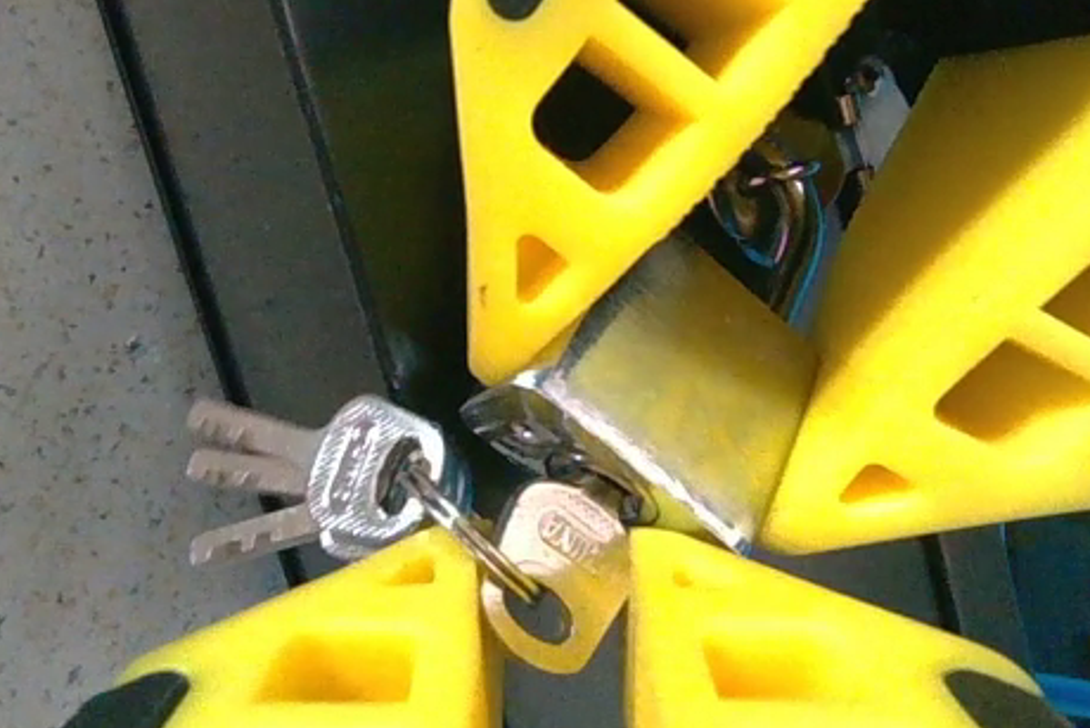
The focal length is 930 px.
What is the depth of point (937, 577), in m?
0.142
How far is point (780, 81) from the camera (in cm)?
7.0
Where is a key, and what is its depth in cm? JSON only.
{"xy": [560, 527], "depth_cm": 8.6}
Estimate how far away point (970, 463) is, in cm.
8.0
